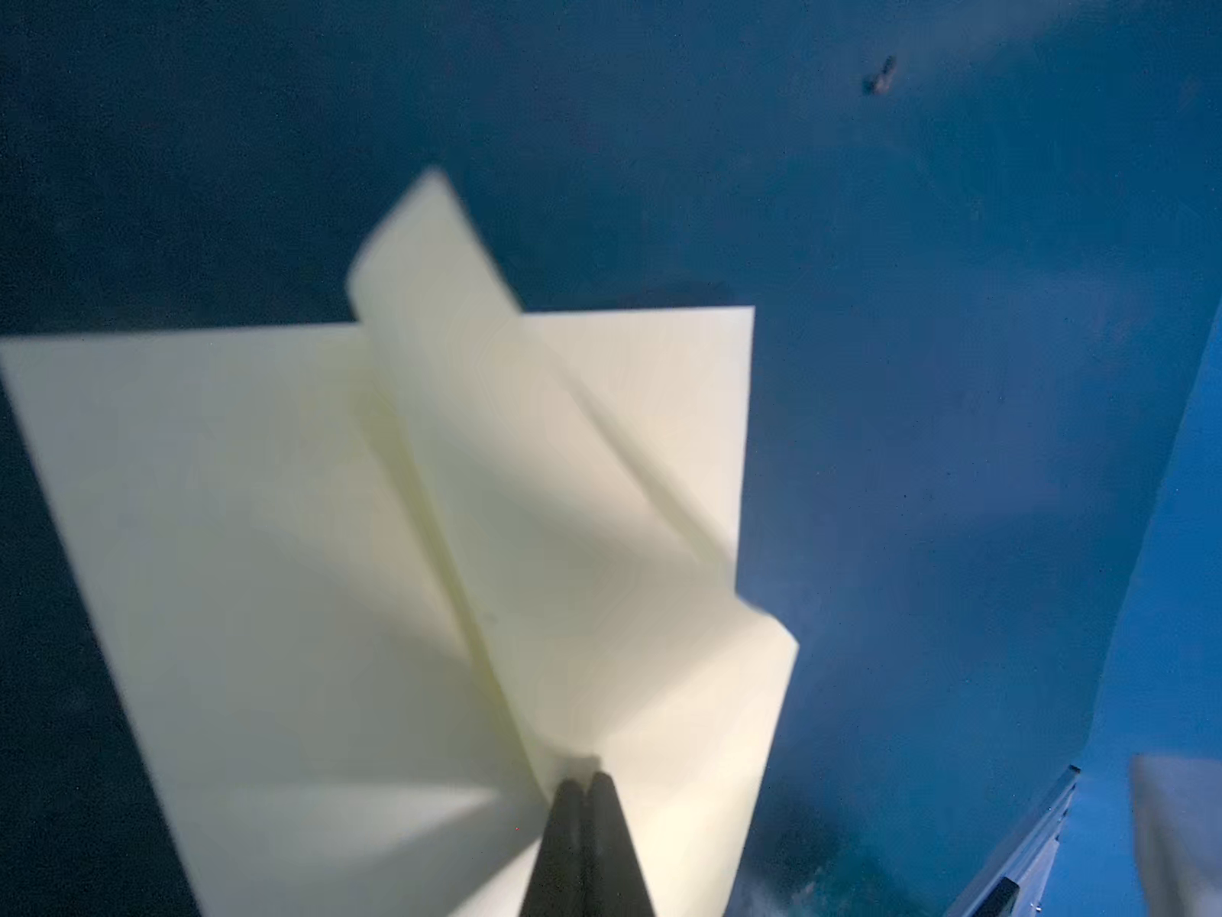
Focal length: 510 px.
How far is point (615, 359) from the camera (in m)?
0.084
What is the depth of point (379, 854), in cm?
8.3
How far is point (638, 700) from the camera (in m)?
0.107
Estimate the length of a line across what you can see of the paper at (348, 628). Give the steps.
Physical size ~ 10.2 cm
Endpoints: (125, 711), (742, 482)
Apparent size = sqrt((742 - 125)**2 + (711 - 482)**2) = 658 px
